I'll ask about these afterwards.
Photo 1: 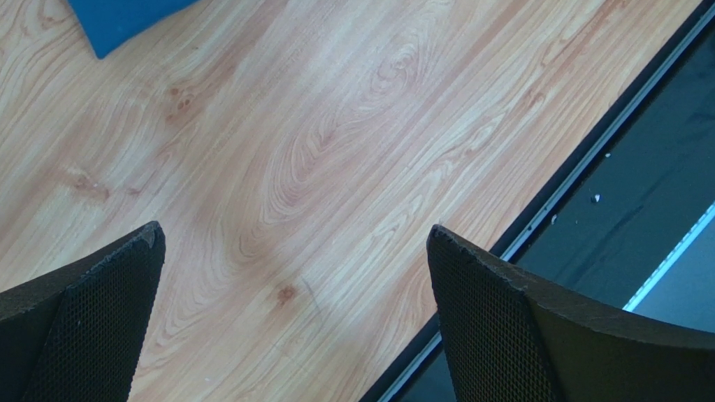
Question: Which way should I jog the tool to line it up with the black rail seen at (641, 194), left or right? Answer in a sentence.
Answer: The black rail seen at (641, 194) is positioned to the gripper's right.

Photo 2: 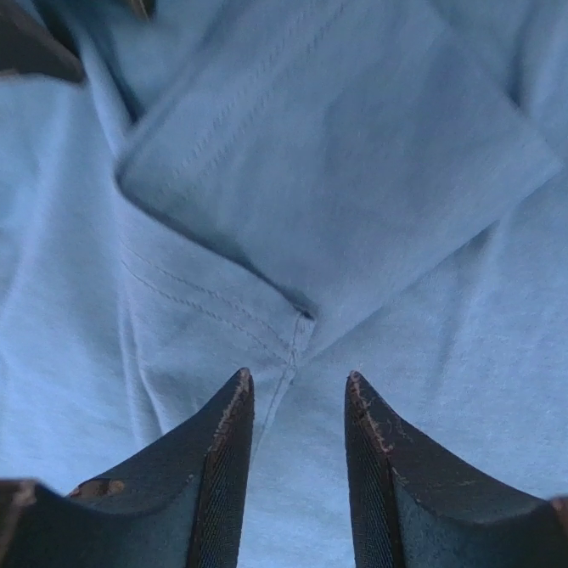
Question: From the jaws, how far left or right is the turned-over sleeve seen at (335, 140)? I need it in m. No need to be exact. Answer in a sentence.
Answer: The arm's lateral step to align the jaws with the turned-over sleeve seen at (335, 140) is 0.01 m to the right.

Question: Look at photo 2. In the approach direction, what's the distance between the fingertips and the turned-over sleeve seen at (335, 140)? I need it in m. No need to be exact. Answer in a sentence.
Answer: Projected onto the approach axis, the distance from the fingertips to the turned-over sleeve seen at (335, 140) comes to 0.07 m.

